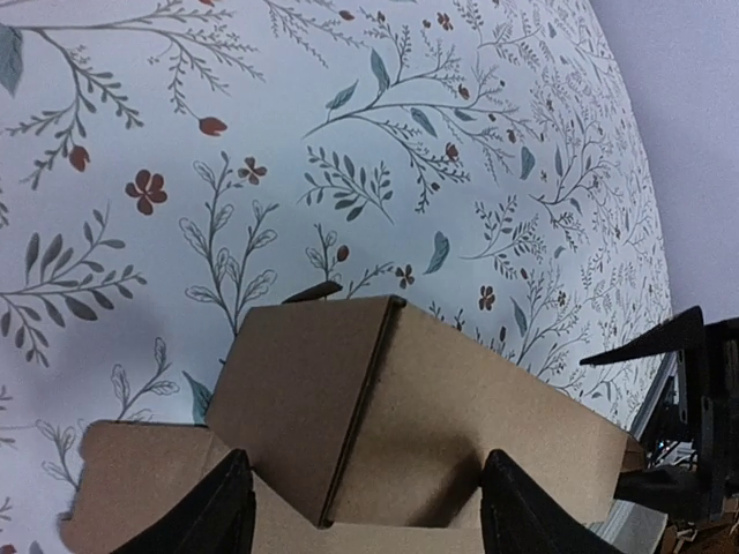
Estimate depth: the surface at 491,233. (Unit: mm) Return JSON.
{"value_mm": 247}
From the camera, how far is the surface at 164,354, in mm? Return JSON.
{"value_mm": 133}
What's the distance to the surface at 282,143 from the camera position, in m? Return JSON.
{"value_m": 0.167}
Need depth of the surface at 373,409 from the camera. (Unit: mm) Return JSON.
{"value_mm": 80}
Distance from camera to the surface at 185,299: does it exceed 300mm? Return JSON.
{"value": false}
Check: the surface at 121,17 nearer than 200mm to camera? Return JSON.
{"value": true}
